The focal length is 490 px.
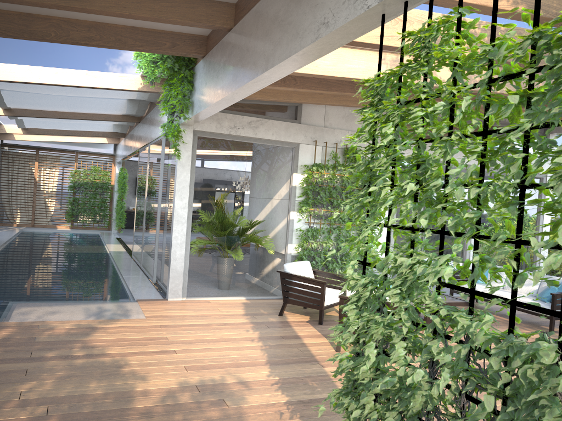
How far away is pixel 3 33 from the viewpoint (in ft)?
17.4

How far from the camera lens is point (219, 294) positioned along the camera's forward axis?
25.7 feet

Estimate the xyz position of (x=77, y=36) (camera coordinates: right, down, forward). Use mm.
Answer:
(-2339, -2005, 5599)

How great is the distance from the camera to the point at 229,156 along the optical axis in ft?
25.6

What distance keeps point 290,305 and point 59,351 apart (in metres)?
3.79

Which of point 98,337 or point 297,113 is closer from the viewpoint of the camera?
point 98,337

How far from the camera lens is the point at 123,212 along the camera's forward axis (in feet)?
58.6

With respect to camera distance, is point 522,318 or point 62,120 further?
point 62,120

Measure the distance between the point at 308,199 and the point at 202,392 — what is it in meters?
4.60

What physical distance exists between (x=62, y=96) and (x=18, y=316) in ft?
18.8

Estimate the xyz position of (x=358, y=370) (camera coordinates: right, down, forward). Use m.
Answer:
(0.39, 0.82, 2.48)

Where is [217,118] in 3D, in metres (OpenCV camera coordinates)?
(-1.00, -1.44, 7.64)

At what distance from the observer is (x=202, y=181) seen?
765 centimetres

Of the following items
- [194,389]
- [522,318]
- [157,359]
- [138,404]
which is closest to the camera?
[138,404]

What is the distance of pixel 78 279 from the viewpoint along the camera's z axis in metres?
9.09

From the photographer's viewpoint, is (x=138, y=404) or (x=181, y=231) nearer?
(x=138, y=404)

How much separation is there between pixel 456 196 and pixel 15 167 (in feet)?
66.6

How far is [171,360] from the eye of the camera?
4.79 metres

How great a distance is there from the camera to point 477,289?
8452mm

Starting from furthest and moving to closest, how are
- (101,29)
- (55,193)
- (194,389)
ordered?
1. (55,193)
2. (101,29)
3. (194,389)

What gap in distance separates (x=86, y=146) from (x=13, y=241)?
6153 millimetres

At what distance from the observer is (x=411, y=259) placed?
87.3 inches

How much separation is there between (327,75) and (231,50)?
136cm
